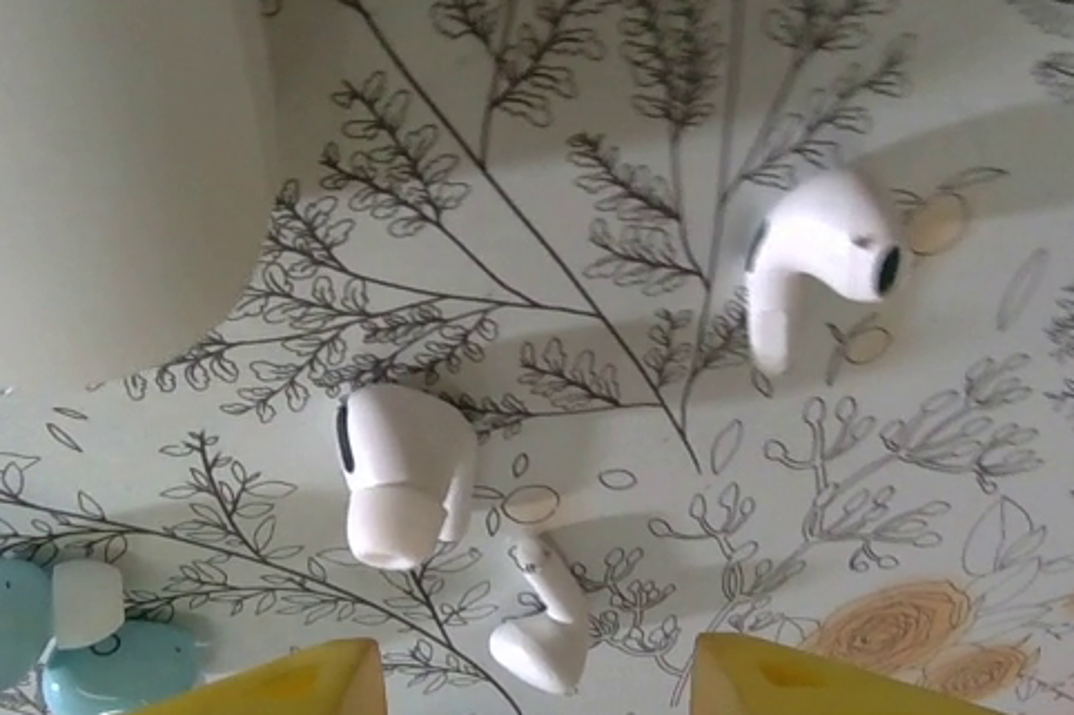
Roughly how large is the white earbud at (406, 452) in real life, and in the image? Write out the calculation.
Real span ~ 2.2 cm
Opposite edges: (406, 388), (406, 569)
Span in the image = 569 - 388 = 181 px
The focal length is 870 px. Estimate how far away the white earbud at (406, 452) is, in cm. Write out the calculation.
Depth = focal length * real span / span in the image = 870 * 2.2 / 181 = 10.6 cm
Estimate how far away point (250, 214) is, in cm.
6.8
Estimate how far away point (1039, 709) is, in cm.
22.6
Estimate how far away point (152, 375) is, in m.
0.106
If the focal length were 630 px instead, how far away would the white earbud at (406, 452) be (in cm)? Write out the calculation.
Depth = focal length * real span / span in the image = 630 * 2.2 / 181 = 7.7 cm
